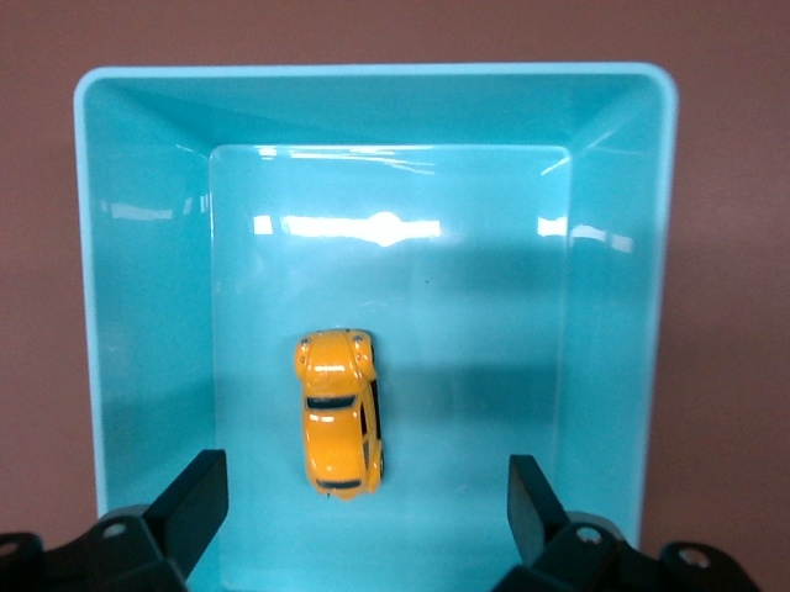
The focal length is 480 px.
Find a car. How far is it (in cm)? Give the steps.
Location: (336, 413)
Edges: (331, 329), (348, 499)
Span in pixels = √((348 − 331)² + (499 − 329)²) = 171 px
Physical span ≈ 10.3 cm
Distance from the camera = focal length × physical span / span in pixels = 480 × 10.3 / 171 = 28.9 cm
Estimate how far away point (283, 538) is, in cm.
32.4
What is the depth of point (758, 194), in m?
0.28
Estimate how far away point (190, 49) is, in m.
0.29
